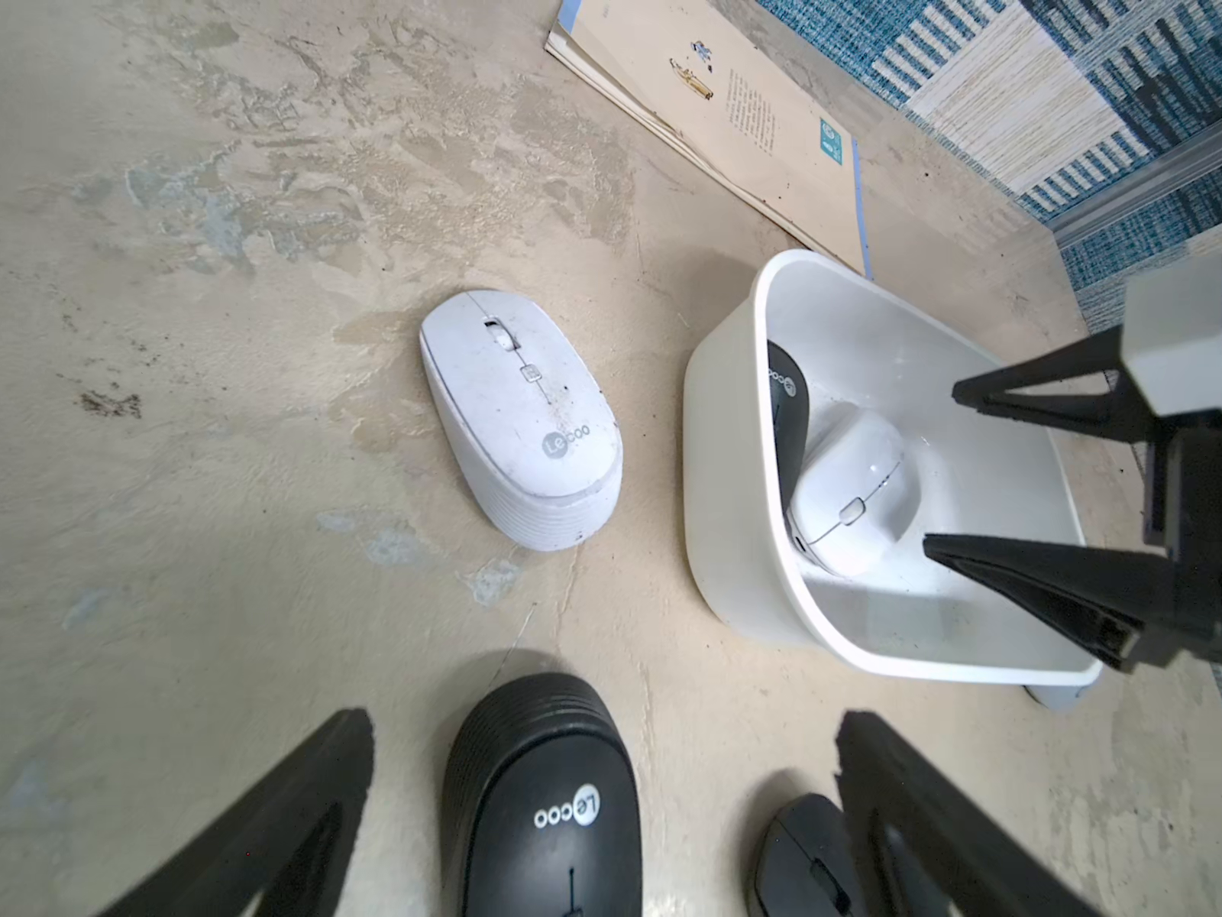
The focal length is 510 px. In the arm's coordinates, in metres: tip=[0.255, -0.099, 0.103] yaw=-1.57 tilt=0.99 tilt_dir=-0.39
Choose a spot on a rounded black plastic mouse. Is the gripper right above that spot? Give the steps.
Rounded black plastic mouse: at (540, 807)
Where the gripper would land: (492, 718)
Offset right in the image ≈ 0.012 m
Offset up in the image ≈ -0.021 m
Image right, in the arm's axes = (cos(yaw), sin(yaw)) = (cos(-1.57), sin(-1.57)) = (0.001, -1.000)
Image up, in the arm's axes = (-sin(yaw), cos(yaw)) = (1.000, 0.001)
Move = offset right × image right + offset up × image up = 0.012 × (0.001, -1.000) + (-0.021) × (1.000, 0.001) = (-0.021, -0.012) m
Goal = tip + move = (0.255, -0.099) + (-0.021, -0.012) = (0.234, -0.111) m
Distance to move = √((-0.021)² + (-0.012)²) = 0.024 m
Lined up (within 0.02 m)? 0.024 ≥ 0.02, so no
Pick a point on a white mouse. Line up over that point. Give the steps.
White mouse: at (530, 425)
Where the gripper would land: (492, 718)
Offset right in the image ≈ 0.001 m
Offset up in the image ≈ 0.084 m
Image right, in the arm's axes = (cos(yaw), sin(yaw)) = (cos(-1.57), sin(-1.57)) = (0.001, -1.000)
Image up, in the arm's axes = (-sin(yaw), cos(yaw)) = (1.000, 0.001)
Move = offset right × image right + offset up × image up = 0.001 × (0.001, -1.000) + 0.084 × (1.000, 0.001) = (0.084, -0.001) m
Goal = tip + move = (0.255, -0.099) + (0.084, -0.001) = (0.339, -0.100) m
Distance to move = √(0.084² + (-0.001)²) = 0.084 m
Lined up to begin with (within 0.02 m)? 0.084 ≥ 0.02, so no
